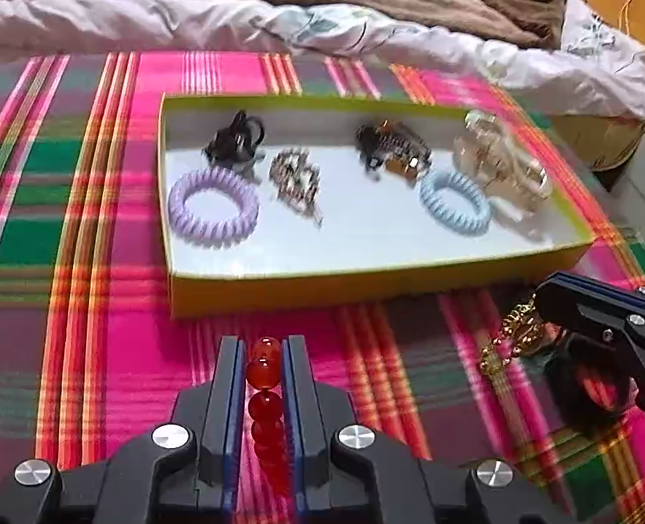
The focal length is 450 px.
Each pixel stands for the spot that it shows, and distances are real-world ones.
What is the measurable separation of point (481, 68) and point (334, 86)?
49.4cm

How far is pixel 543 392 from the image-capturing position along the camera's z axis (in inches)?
9.02

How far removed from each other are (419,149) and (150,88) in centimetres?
22.1

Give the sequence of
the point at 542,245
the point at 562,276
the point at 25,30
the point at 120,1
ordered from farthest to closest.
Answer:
the point at 120,1 → the point at 25,30 → the point at 542,245 → the point at 562,276

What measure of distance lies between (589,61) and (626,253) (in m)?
0.898

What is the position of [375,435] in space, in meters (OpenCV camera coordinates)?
(0.011, 0.034, 0.083)

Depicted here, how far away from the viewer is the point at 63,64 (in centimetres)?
32.3

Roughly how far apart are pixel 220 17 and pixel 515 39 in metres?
0.685

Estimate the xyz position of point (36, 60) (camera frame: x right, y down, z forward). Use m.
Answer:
(-0.258, -0.184, 0.319)

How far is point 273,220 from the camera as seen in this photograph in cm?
25.9

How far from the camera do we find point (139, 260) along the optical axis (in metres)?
0.220

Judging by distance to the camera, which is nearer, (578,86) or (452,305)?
(452,305)

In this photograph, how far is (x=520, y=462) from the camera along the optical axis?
19.9cm

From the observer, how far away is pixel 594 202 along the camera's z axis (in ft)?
1.258

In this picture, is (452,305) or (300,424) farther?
(452,305)

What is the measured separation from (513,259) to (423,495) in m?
0.209

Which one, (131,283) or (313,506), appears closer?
(313,506)

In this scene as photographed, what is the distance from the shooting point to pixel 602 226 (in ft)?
1.177

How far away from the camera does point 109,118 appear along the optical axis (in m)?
0.289

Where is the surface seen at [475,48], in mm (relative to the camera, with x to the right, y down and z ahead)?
(302, -395, 751)

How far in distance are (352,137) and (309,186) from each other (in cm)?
7.3

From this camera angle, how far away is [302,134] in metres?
0.317

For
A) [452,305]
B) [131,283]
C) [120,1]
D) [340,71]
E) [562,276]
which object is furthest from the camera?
[120,1]
